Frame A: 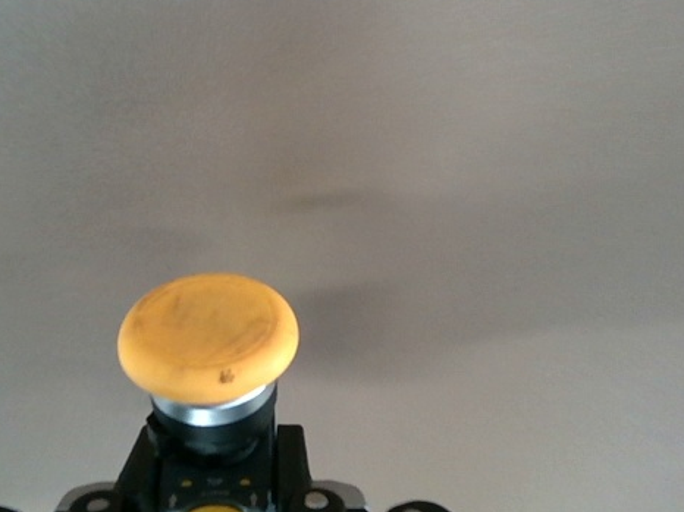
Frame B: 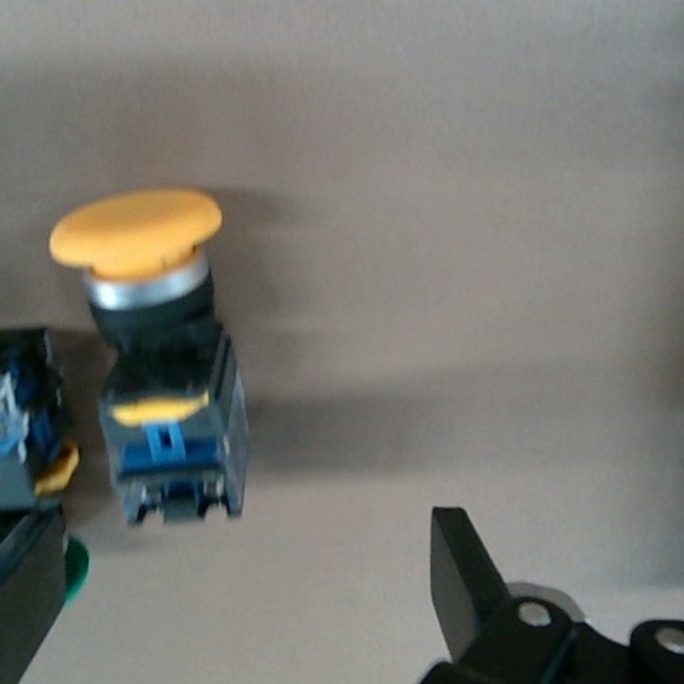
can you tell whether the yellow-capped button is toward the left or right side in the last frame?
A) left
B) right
A
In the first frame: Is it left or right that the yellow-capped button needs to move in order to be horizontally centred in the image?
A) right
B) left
A
